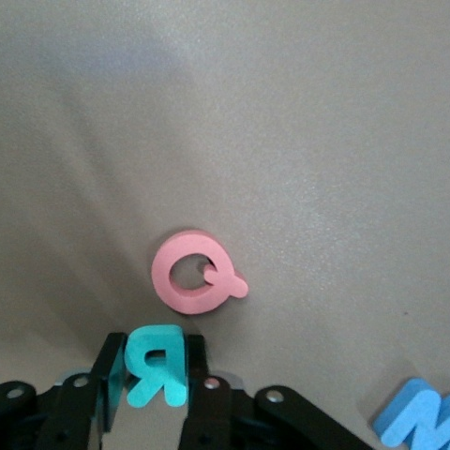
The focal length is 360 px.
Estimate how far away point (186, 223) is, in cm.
14.5
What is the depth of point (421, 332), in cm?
15.4
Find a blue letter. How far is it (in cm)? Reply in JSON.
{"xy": [159, 370], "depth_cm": 14.9}
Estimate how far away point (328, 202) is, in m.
0.143
